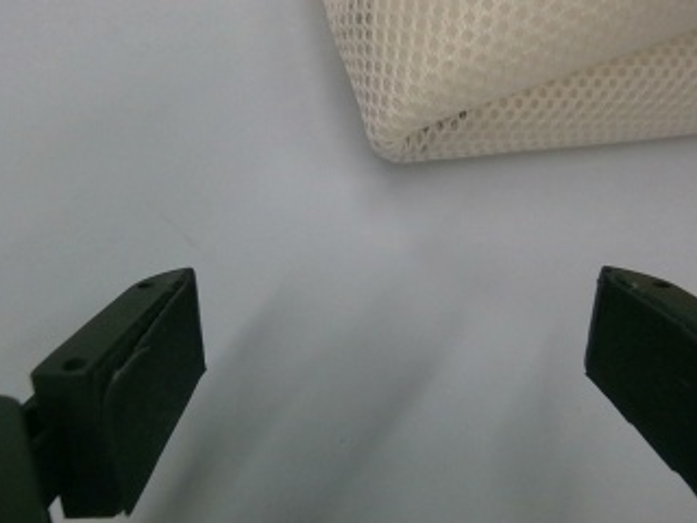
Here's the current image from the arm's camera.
The estimated depth of pixel (671,179) from the camera is 0.176 meters.
In this image, the depth of pixel (512,125) is roughly 0.144 meters.
Along the camera's viewing axis, pixel (166,397) is 0.080 meters out.
Measured from the camera, pixel (49,190) is 0.137 meters away.
Weighing pixel (499,181) against pixel (547,500) for camera distance, the nearer is pixel (547,500).
In camera coordinates, pixel (286,299) has a depth of 0.138 meters.
The actual distance between pixel (286,299) and pixel (512,125) is close to 0.086 meters.
In the real scene, pixel (166,397) and pixel (49,190) are separated by 0.091 meters, point to point.
